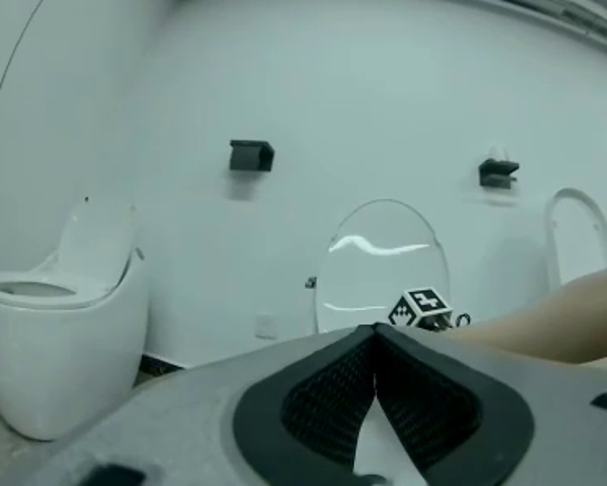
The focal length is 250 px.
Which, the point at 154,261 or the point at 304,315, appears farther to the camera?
the point at 154,261

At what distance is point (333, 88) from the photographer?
3.508 ft

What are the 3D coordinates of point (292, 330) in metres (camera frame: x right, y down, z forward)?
(-0.049, 0.351, 1.004)

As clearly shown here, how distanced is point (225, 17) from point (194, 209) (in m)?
1.353

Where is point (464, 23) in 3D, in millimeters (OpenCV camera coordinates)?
(953, -1389, 960)

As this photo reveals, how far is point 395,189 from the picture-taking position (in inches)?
38.05

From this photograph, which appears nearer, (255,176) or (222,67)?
(255,176)

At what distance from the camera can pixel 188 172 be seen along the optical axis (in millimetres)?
1173

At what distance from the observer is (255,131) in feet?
3.686

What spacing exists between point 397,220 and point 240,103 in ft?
3.328

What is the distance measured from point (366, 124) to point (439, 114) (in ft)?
1.226

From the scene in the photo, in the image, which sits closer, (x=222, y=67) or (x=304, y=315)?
(x=304, y=315)

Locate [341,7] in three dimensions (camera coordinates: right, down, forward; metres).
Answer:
(0.160, -1.476, 1.129)

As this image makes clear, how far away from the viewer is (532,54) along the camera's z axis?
84.7 cm

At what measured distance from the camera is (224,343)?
1060mm

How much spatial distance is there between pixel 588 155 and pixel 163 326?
7.902 ft

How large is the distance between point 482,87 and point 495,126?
256 mm

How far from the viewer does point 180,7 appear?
1.409 metres

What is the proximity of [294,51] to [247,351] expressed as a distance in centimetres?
151.1

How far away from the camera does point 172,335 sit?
1117 millimetres

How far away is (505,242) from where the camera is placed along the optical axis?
0.850 metres
